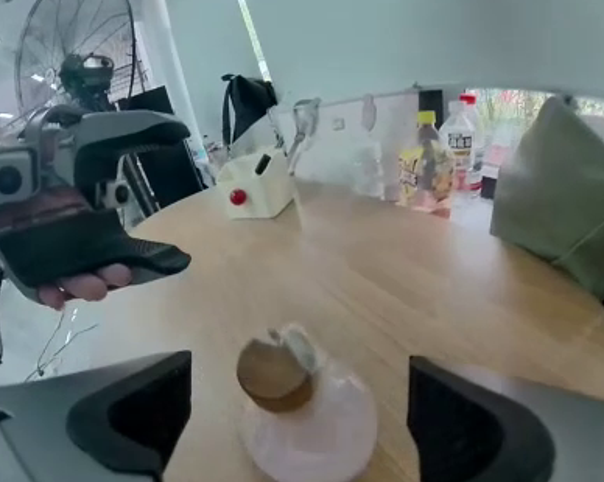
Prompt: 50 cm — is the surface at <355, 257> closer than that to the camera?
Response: yes

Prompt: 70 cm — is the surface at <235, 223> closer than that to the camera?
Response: yes

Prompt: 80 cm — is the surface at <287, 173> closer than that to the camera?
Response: yes

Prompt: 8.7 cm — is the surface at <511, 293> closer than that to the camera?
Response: no

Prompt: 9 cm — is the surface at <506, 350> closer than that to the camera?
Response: no

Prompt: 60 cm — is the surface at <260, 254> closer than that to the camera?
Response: yes

